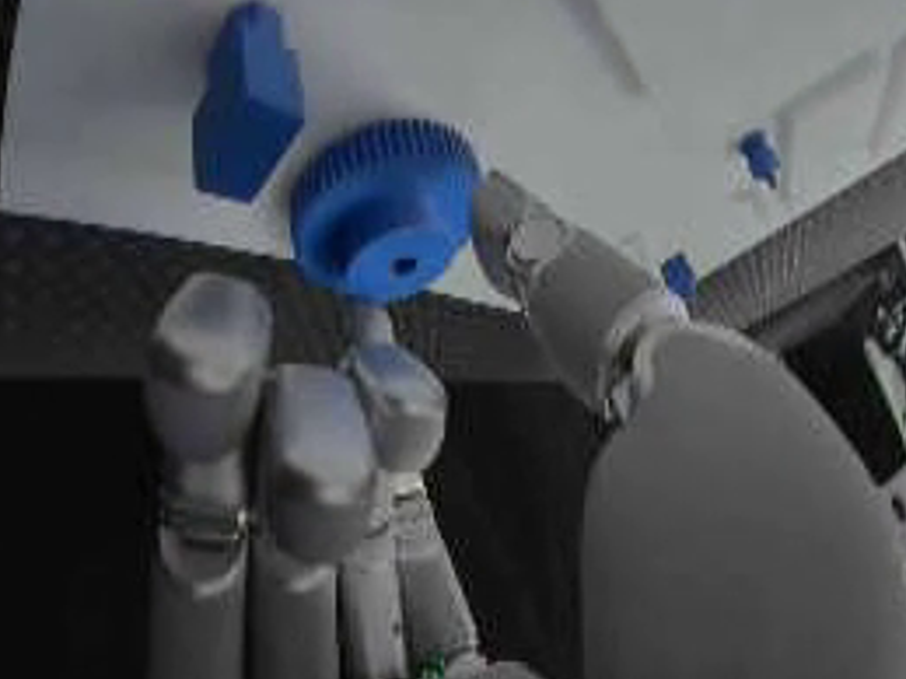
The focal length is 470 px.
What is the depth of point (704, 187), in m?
0.208
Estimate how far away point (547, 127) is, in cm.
13.8
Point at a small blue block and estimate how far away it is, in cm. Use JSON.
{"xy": [246, 99], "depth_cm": 6.2}
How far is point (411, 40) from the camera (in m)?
0.094
